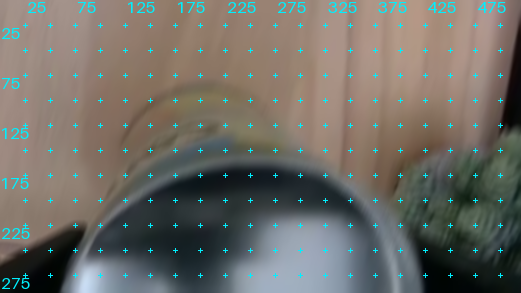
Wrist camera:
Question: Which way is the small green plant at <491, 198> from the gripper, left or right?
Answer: I'm going with right.

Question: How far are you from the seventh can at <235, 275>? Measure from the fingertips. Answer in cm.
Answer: The gap is 2.3 centimeters.

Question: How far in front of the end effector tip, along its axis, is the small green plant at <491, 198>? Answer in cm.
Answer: 12.9 centimeters more.

